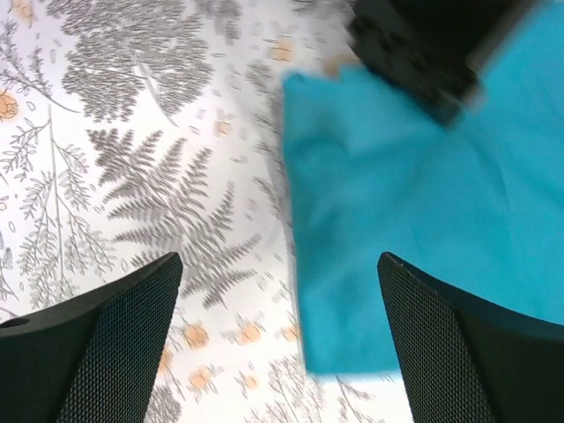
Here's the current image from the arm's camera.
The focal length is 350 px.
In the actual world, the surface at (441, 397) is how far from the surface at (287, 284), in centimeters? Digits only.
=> 17.6
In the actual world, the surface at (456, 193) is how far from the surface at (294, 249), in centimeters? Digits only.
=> 11.8
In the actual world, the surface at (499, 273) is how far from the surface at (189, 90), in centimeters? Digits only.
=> 25.2
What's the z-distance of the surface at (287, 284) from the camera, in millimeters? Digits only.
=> 262
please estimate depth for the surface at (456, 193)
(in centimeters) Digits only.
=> 23.0
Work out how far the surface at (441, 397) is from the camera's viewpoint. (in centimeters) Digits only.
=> 9.0
